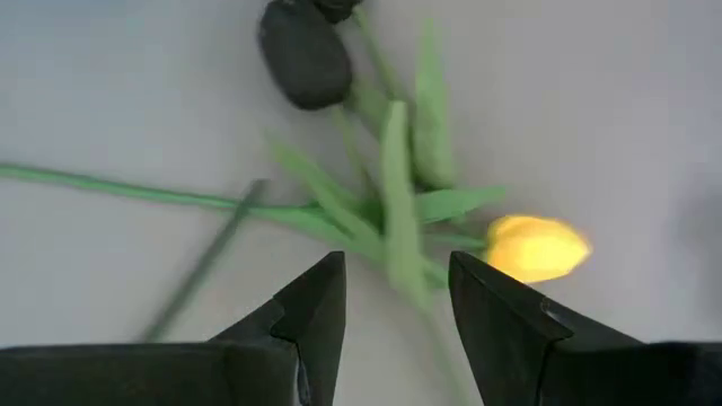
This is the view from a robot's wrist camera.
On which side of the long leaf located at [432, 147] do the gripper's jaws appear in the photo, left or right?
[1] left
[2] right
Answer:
[1] left
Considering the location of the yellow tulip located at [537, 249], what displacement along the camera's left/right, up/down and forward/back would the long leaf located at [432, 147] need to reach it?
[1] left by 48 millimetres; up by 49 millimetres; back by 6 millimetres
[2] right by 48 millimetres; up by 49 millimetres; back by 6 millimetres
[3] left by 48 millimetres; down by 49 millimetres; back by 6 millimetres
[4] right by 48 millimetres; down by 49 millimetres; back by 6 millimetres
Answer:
[4] right by 48 millimetres; down by 49 millimetres; back by 6 millimetres
